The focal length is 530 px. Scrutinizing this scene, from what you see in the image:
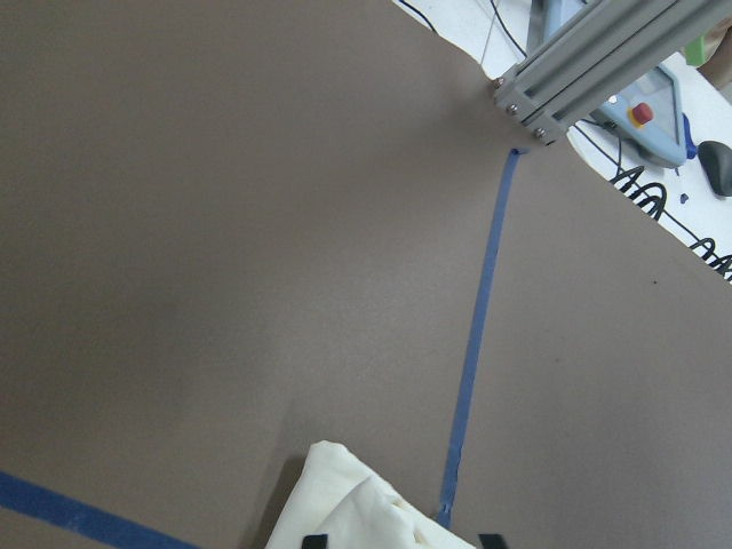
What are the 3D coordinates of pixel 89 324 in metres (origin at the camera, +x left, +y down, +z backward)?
(0.117, 0.020, -0.225)

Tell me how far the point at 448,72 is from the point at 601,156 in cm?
36.4

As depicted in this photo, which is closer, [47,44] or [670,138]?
[47,44]

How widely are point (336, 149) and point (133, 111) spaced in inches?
4.72

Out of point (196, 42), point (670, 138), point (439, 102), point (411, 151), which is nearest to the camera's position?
point (196, 42)

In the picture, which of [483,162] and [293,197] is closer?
[293,197]

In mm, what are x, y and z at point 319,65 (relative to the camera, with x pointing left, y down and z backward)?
(31, -142, -357)

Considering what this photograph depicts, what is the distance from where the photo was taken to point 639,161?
0.789 metres

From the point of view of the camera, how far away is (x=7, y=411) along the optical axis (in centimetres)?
19.9

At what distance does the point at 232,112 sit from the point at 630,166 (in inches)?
25.46

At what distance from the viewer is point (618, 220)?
492mm

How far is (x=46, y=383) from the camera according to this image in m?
0.209

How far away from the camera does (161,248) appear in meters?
0.254

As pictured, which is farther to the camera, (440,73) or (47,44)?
(440,73)

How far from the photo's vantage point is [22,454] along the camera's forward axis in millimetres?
197

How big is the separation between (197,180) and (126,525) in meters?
0.164

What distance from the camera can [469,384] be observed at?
325mm

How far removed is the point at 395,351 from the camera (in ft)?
0.998

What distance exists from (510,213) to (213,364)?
260 mm

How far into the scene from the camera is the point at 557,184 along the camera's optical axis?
458mm

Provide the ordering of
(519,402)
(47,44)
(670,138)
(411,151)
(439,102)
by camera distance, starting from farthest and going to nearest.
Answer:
(670,138), (439,102), (411,151), (519,402), (47,44)

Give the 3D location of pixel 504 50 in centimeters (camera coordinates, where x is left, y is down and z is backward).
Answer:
(-18.3, -30.1, -70.5)

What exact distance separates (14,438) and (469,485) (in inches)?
8.71
